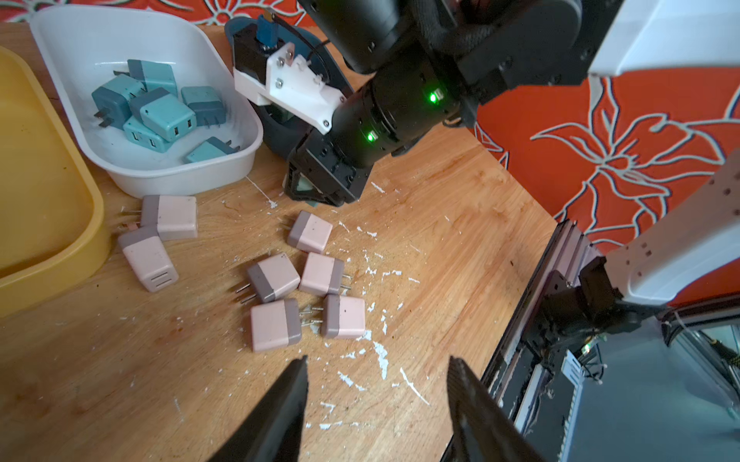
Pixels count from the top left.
Quick one: depth of point (x=337, y=404)? Answer: 267 mm
Is point (x=427, y=62) more remote from the camera than point (x=417, y=137)? Answer: no
What's the camera depth reading for point (x=81, y=427)? Answer: 194 mm
What's the as-the-crow-flies distance from point (x=81, y=427) to point (x=614, y=414)? Answer: 646 mm
